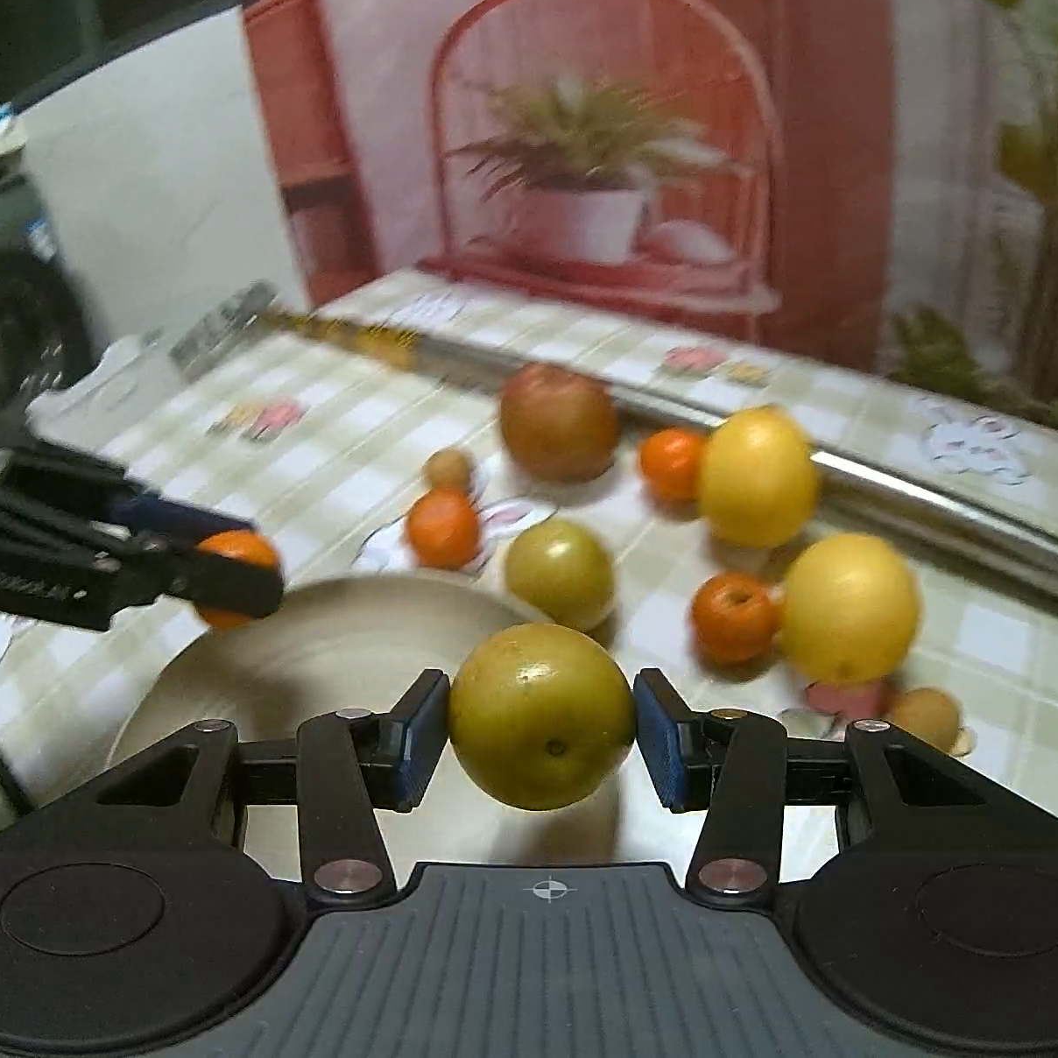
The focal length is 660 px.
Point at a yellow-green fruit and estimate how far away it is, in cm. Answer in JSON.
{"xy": [758, 483], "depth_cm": 27.4}
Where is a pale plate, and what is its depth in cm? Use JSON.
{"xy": [350, 640], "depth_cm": 27.9}
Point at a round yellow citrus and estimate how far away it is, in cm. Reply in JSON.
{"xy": [851, 605], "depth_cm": 21.4}
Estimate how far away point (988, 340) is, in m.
0.513
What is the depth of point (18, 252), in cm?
103.2
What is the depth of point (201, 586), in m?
0.185
